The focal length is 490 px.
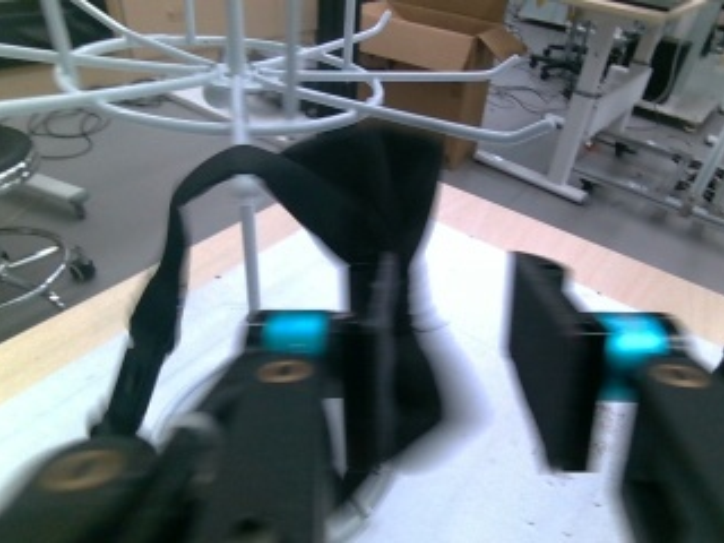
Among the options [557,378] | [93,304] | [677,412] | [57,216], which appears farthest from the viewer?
[57,216]

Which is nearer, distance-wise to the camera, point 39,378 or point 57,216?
point 39,378

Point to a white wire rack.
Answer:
[229, 78]

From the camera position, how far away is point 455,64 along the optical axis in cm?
176.6

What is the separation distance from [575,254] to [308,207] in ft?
1.487

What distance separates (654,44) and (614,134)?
2.160 ft

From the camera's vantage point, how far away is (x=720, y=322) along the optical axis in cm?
42.0

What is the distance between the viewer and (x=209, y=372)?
32.6 cm

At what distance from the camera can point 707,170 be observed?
1781 mm

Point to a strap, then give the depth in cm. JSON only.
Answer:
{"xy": [369, 216], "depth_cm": 9.7}

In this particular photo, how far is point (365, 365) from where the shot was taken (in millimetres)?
78

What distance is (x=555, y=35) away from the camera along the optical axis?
4491 mm

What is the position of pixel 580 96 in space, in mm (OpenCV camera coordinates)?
(826, -664, 1790)

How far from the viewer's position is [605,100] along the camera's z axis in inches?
77.06

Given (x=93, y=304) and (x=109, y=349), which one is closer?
(x=109, y=349)

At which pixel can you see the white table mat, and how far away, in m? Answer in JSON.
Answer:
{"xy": [467, 272], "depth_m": 0.427}

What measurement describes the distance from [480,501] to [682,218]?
2.106 metres

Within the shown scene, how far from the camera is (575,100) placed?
1814 mm

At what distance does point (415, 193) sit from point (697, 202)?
218.4cm

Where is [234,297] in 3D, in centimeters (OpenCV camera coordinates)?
(-9.6, 2.0, 38.3)
